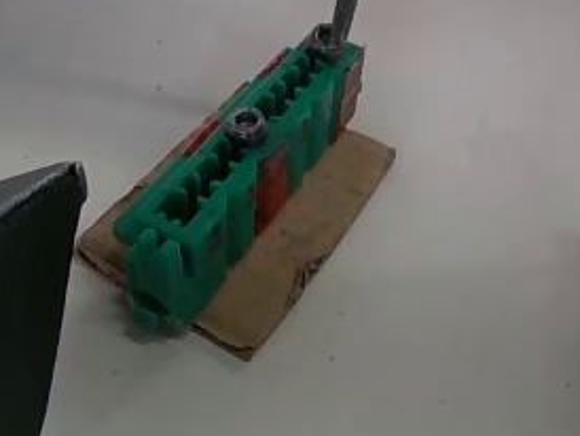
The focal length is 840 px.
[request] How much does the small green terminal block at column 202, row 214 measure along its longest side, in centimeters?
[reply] About 4.4 centimeters
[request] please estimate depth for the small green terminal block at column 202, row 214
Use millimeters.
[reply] About 99 millimeters
